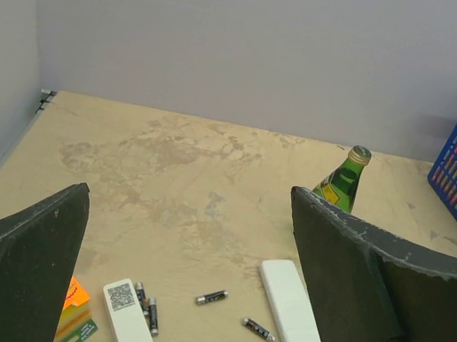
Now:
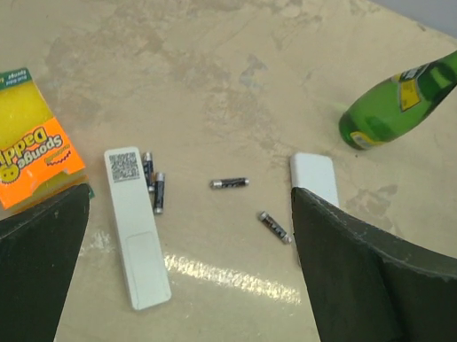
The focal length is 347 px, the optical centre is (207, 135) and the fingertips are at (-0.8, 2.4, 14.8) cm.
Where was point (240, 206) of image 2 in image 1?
[224, 316]
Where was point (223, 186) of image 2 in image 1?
[206, 301]
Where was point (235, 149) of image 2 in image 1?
[211, 268]
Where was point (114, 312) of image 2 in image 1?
out of view
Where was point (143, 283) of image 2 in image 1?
out of view
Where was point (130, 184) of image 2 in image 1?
[128, 310]
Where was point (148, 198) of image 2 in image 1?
[144, 321]
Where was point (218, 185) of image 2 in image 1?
[202, 300]
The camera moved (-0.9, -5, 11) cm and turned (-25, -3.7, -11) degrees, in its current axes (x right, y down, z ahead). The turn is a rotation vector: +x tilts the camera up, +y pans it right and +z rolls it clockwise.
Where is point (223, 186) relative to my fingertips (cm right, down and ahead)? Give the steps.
Same point in image 1: (206, 301)
Lens distortion: small
Corrected for the turn = (206, 301) rotated by (25, 3.7, 11) degrees = (213, 138)
Shift in y = 138 - 186 = -48 px
Pixels from centre = 138 - 135 = 3 px
Depth = (focal length × move down - pixels from centre × move ahead) / shift = (347 × (-5) - 3 × 11) / (-48) = (-1735 - 33) / (-48) = -1768 / (-48) = 36.8 cm
Right of the camera = (x - centre x) × depth / focal length = (223 - 207) × 36.8 / 347 = 1.7 cm
Down from the camera = (y - centre y) × depth / focal length = (186 - 135) × 36.8 / 347 = 5.4 cm
From the fingertips = (right, down, depth) - fingertips = (1.7, 5.4, 36.8) - (-0.8, 2.4, 14.8) = (2.5, 3.0, 22.0) cm
If I closed now, would that point be between the fingertips? no
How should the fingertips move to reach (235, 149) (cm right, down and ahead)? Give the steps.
Same point in image 1: (211, 268)
Lens distortion: small
Corrected for the turn = (211, 268) rotated by (25, 3.7, 11) degrees = (223, 112)
Shift in y = 112 - 149 = -37 px
Pixels from centre = 112 - 135 = -23 px
Depth = (focal length × move down - pixels from centre × move ahead) / shift = (347 × (-5) - (-23) × 11) / (-37) = (-1735 - (-253)) / (-37) = -1482 / (-37) = 40.1 cm
Right of the camera = (x - centre x) × depth / focal length = (235 - 207) × 40.1 / 347 = 3.2 cm
Down from the camera = (y - centre y) × depth / focal length = (149 - 135) × 40.1 / 347 = 1.6 cm
From the fingertips = (right, down, depth) - fingertips = (3.2, 1.6, 40.1) - (-0.8, 2.4, 14.8) = (4.0, -0.8, 25.3) cm
If I closed now, would that point be between the fingertips? no
